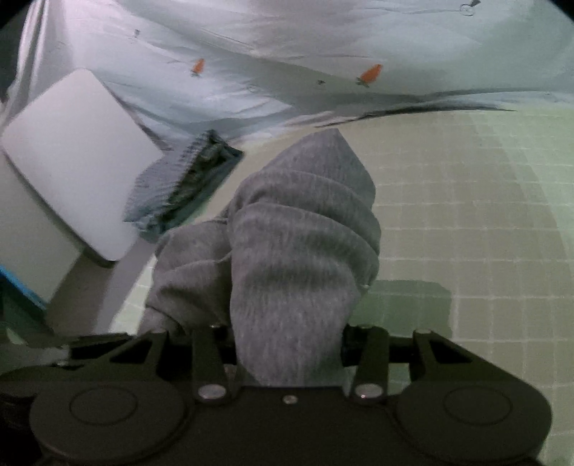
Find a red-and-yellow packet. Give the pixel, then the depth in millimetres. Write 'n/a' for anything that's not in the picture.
n/a

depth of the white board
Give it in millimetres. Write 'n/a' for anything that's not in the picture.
about 518 mm

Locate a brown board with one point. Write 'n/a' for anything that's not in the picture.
n/a

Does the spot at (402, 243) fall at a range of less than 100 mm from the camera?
no

